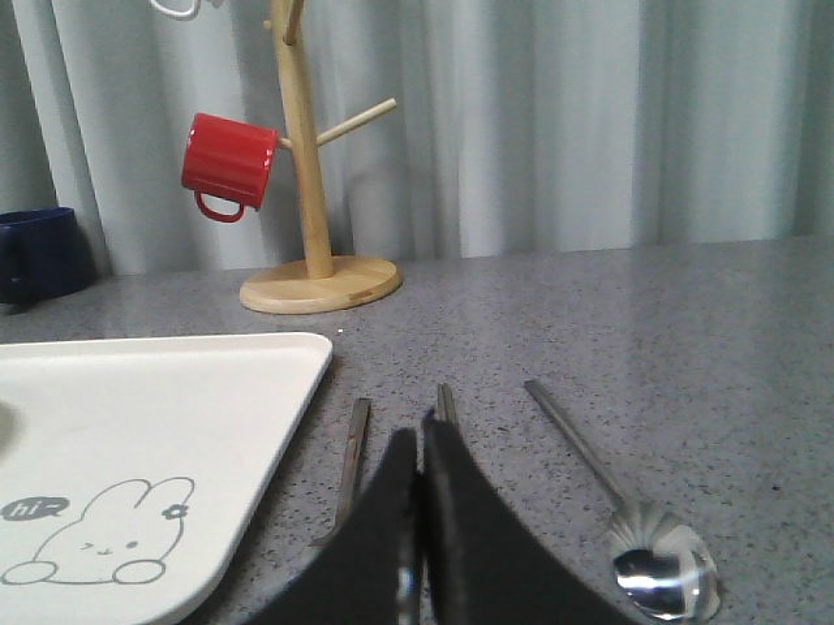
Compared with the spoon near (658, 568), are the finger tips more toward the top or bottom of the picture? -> top
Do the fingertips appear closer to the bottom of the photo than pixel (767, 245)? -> yes
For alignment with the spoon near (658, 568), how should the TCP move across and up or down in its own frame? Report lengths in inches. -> 3.4 inches to the right / 4.1 inches down
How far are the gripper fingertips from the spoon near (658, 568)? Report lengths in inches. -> 6.3 inches
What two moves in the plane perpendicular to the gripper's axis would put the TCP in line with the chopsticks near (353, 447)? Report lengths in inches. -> 1.4 inches to the left / 4.7 inches down
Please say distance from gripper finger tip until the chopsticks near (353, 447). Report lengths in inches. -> 8.9 inches
